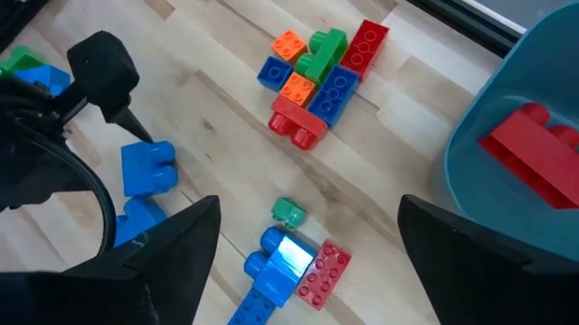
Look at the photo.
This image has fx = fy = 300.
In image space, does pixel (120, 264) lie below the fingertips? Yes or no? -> Yes.
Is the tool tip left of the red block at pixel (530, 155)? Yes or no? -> Yes
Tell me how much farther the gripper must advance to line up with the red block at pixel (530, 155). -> Something like 6.1in.
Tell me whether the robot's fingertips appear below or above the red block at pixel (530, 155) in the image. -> In the image, the robot's fingertips are below the red block at pixel (530, 155).
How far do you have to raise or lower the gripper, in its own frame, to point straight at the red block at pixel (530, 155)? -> It's 1.4in down.
